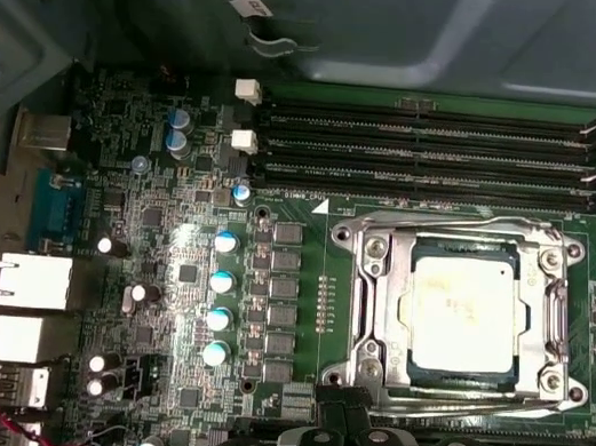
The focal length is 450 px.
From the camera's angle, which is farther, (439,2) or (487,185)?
(487,185)

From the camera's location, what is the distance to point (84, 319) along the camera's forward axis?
0.172m

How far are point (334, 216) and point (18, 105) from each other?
11.7 cm

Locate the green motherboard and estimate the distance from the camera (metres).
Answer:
(179, 248), 0.177 metres

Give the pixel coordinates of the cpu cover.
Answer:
(549, 323)

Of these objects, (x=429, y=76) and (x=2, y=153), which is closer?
(x=2, y=153)

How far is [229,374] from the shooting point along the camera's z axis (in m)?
0.170

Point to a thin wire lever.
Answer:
[462,401]

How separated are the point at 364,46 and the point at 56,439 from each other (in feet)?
0.601

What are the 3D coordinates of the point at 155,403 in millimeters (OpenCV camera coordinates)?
(-53, 67, 168)

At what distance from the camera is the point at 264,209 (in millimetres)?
180

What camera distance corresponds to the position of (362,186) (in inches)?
7.13

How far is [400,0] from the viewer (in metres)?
0.142

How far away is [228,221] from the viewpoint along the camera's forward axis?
17.9 cm

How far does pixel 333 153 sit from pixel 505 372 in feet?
0.349

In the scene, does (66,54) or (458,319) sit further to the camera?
(458,319)

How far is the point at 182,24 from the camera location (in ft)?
0.523

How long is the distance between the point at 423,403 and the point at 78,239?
5.73 inches

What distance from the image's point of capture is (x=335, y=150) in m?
0.183

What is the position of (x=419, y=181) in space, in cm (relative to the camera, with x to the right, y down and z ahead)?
(4.9, -1.7, 18.1)
